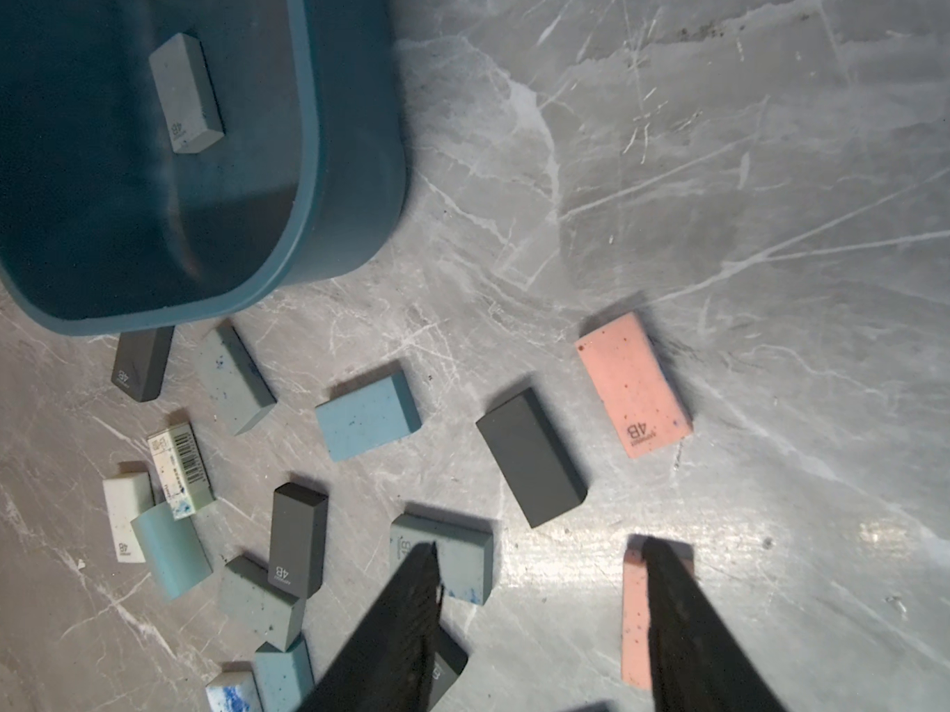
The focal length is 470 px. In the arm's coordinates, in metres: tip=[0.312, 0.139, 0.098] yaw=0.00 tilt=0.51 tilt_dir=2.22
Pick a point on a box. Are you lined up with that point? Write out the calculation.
Box: pixel (353, 112)
Spot straight below the gripper: (614, 439)
Error right in the picture ≈ -0.079 m
Error up in the picture ≈ 0.104 m
Picture right, in the arm's axes = (cos(yaw), sin(yaw)) = (cos(0.00), sin(0.00)) = (1.000, 0.000)
Picture up, in the arm's axes = (-sin(yaw), cos(yaw)) = (0.000, 1.000)
Move = error right × picture right + error up × picture up = -0.079 × (1.000, 0.000) + 0.104 × (0.000, 1.000) = (-0.079, 0.104) m
Target = tip + move = (0.312, 0.139) + (-0.079, 0.104) = (0.233, 0.243) m
Length of the move = √((-0.079)² + 0.104²) = 0.131 m
Lined up (within 0.02 m)? 0.131 ≥ 0.02, so no
